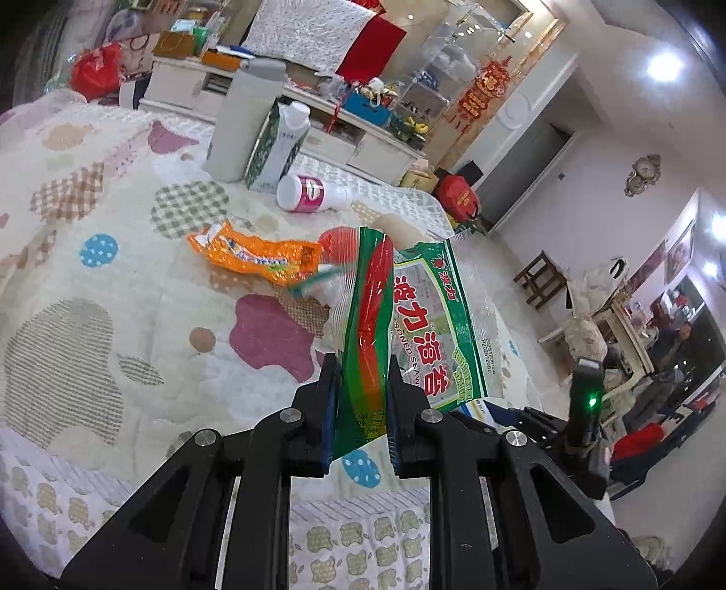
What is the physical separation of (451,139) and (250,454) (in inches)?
96.07

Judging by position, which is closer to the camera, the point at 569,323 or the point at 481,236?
the point at 569,323

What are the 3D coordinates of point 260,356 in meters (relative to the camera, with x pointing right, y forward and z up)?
(-0.078, 0.208, -0.046)

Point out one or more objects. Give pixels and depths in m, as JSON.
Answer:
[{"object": "green seaweed packet", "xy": [411, 327], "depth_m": 0.145}, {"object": "orange snack wrapper", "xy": [253, 255], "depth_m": 0.257}]

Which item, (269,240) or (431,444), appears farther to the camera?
(269,240)

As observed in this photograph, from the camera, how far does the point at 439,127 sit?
1.85 metres

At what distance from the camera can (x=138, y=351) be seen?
0.490 ft

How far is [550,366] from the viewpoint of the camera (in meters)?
1.89

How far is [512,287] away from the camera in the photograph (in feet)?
8.40

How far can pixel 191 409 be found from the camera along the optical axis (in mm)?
150

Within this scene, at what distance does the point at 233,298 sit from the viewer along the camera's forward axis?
0.745 feet

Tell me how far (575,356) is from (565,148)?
9.024 ft

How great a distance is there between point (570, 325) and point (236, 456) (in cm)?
250.0

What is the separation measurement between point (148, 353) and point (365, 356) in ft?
0.53

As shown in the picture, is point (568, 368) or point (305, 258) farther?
point (568, 368)

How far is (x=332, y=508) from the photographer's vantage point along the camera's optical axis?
5.98 inches

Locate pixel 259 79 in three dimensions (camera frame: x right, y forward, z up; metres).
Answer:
(-0.116, 0.238, 0.255)

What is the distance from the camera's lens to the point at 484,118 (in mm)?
1791
